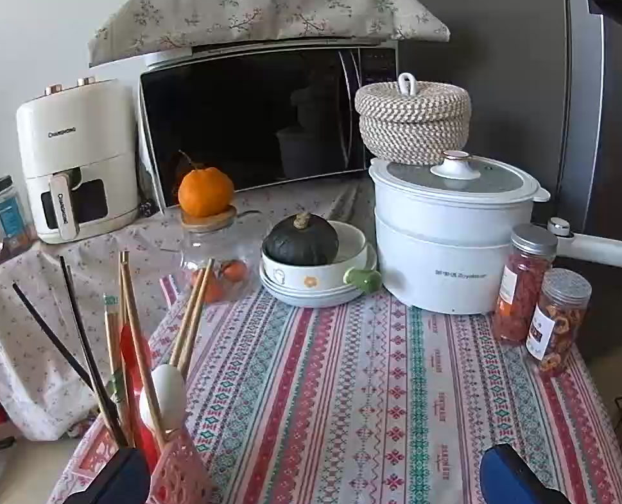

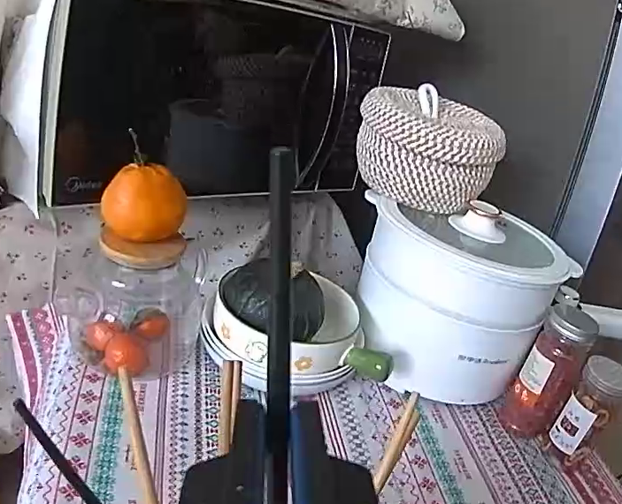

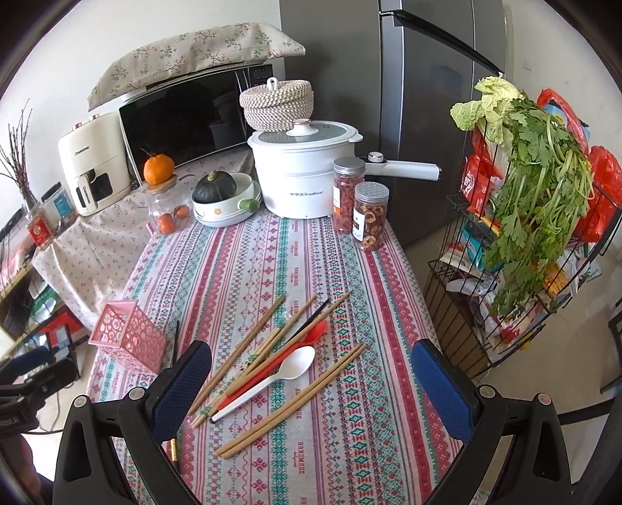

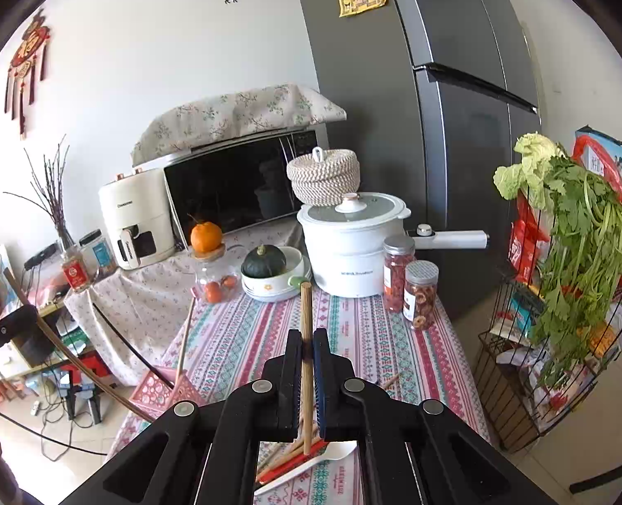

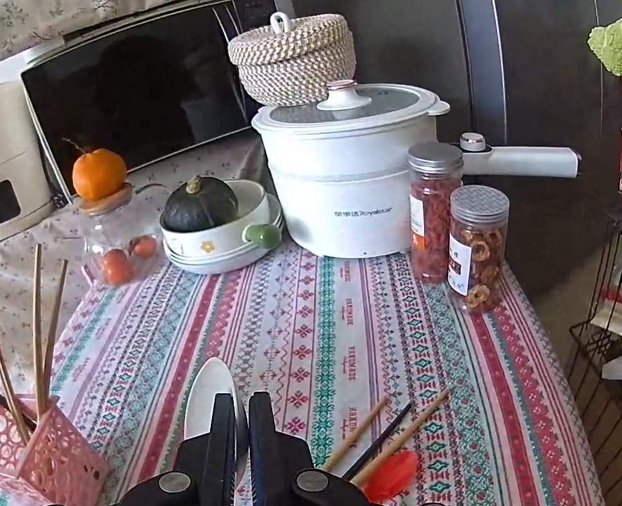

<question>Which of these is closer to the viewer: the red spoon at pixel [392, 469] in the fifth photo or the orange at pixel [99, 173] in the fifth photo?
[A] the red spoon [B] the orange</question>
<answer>A</answer>
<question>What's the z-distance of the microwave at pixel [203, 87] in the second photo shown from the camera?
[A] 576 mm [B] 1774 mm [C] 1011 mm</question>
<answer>A</answer>
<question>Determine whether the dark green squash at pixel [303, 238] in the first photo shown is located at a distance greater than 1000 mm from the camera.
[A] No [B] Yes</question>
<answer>A</answer>
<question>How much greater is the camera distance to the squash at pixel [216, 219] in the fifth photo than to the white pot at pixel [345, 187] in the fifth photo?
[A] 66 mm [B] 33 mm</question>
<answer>A</answer>
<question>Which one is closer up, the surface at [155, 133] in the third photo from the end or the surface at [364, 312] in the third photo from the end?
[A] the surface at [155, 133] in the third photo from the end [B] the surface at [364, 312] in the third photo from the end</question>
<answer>B</answer>
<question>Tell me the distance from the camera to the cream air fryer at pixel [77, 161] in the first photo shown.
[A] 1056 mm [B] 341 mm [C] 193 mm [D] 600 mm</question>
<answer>D</answer>
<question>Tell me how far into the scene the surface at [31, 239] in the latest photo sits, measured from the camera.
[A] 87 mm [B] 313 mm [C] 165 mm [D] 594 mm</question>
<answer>D</answer>
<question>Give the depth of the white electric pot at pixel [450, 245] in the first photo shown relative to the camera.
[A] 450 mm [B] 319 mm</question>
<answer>A</answer>
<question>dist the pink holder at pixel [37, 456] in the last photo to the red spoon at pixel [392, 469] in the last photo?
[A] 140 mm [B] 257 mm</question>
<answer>B</answer>
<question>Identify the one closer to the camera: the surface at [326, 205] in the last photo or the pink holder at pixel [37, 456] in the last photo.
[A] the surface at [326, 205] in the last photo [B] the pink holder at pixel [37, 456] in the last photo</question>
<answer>B</answer>
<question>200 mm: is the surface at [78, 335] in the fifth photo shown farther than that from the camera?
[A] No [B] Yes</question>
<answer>B</answer>
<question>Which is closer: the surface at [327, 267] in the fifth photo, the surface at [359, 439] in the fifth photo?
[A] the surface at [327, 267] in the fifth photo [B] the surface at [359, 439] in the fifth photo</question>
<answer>B</answer>
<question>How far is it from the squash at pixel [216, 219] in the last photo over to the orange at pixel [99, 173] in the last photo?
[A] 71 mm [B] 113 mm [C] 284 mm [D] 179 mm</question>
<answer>D</answer>
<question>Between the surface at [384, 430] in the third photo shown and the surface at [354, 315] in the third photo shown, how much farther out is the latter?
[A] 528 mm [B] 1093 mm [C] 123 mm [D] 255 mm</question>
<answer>C</answer>
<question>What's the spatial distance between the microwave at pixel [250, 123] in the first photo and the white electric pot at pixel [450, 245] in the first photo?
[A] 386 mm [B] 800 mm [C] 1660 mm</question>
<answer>A</answer>
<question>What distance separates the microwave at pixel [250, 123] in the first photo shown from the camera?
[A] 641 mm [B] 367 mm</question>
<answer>A</answer>
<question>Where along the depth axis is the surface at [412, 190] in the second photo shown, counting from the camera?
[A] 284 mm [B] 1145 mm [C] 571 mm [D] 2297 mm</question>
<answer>C</answer>
